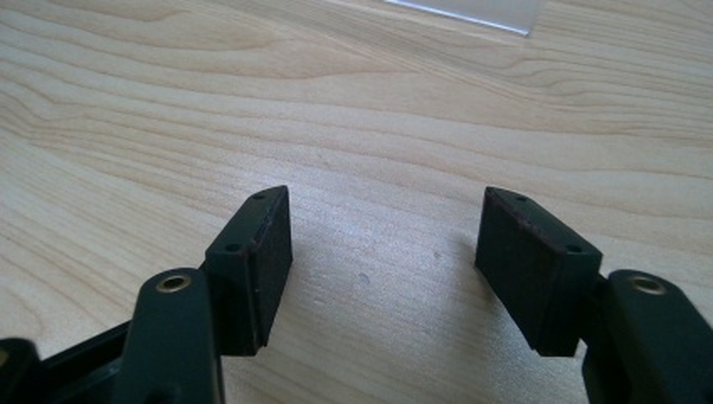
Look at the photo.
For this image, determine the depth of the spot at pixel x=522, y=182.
0.120 m
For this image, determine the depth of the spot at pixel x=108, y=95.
0.139 m
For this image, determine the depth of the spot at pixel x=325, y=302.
0.101 m
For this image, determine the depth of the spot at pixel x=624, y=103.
0.137 m
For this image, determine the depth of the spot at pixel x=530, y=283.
0.069 m
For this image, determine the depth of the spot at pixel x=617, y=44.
0.154 m
